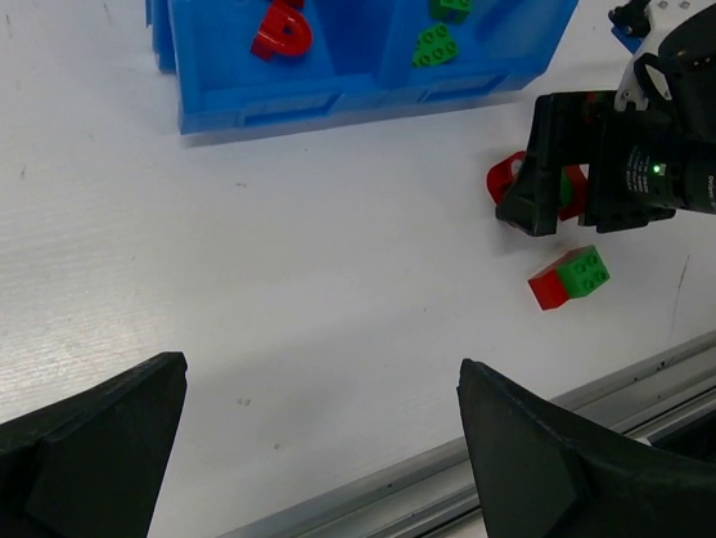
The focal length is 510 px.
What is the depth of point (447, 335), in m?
0.424
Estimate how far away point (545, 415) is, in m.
0.097
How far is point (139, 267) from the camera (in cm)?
34.6
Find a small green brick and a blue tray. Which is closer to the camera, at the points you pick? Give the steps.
Small green brick: at (455, 16), depth ≈ 44.9 cm
Blue tray: at (358, 68), depth ≈ 38.1 cm
Comparison: 38.1 < 44.9
Closer to the camera: blue tray
